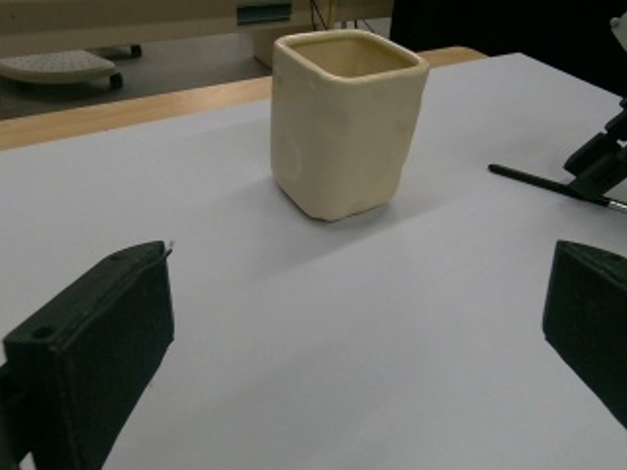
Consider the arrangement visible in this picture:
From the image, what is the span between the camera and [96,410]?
6.7 cm

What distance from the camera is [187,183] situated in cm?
32.7

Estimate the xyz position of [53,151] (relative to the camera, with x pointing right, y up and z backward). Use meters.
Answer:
(-0.211, 0.068, -0.342)

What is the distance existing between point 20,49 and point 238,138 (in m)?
1.144

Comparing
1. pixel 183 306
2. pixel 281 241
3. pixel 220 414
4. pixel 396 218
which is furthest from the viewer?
pixel 396 218

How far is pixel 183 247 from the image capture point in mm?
274

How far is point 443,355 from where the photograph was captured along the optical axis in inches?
9.13

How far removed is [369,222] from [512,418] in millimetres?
154

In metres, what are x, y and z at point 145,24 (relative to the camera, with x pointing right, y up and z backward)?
(-0.508, 0.640, -1.276)

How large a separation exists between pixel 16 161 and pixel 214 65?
183.0cm

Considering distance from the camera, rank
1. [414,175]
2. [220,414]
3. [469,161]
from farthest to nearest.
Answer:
[469,161]
[414,175]
[220,414]

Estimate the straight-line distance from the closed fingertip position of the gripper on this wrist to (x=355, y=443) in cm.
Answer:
12.0

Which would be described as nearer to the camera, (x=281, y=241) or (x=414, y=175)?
(x=281, y=241)

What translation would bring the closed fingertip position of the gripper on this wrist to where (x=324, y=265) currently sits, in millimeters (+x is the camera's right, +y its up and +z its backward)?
(-3, -13, -162)

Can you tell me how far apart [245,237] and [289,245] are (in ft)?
0.097

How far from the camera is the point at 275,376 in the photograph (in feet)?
0.700

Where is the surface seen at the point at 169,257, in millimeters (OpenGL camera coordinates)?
(-91, -14, -268)

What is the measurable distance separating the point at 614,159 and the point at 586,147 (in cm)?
2.9

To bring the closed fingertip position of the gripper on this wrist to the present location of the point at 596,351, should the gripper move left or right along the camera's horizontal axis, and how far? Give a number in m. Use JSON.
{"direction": "right", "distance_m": 0.044}

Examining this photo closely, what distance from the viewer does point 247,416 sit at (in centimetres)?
19.7

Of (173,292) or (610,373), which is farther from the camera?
(173,292)

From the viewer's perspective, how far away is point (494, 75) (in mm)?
564

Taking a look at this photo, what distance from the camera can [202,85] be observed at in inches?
71.57

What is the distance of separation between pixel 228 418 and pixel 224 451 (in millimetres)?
15

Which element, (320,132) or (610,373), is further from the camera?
(320,132)

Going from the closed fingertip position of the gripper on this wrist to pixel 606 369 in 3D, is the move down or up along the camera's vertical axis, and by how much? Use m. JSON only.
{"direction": "down", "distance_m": 0.018}

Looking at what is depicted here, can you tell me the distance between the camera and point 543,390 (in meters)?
0.221
